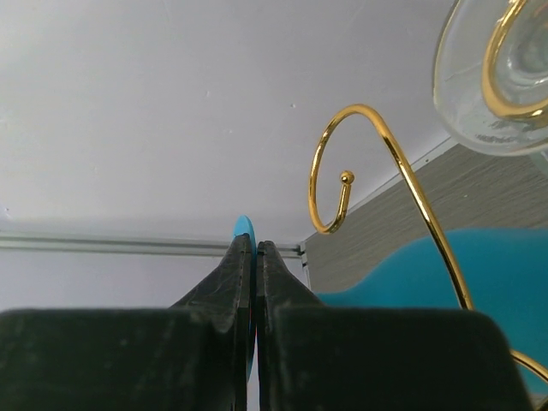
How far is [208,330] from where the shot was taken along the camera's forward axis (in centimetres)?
3.9

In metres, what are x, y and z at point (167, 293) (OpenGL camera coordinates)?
(-0.226, -0.186, -0.775)

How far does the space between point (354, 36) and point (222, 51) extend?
0.13 meters

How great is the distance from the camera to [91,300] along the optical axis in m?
0.71

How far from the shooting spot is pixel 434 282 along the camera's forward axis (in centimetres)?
16.2

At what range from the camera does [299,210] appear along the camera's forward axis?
716 mm

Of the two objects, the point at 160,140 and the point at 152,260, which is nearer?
the point at 160,140

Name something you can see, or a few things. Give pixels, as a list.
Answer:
- clear glass (534, 69)

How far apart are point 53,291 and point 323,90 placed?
0.62 m

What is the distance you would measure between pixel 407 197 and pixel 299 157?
0.600ft

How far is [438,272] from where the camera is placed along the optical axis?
0.538 ft

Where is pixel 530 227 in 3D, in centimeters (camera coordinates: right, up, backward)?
(28.0, -2.4, -41.1)

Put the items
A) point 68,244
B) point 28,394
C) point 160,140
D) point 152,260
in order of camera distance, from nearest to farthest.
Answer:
1. point 28,394
2. point 160,140
3. point 68,244
4. point 152,260

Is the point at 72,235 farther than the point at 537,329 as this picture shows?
Yes

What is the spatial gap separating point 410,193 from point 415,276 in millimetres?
438

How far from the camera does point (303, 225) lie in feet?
2.60

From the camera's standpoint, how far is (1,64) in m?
0.34

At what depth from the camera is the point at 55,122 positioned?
421 millimetres
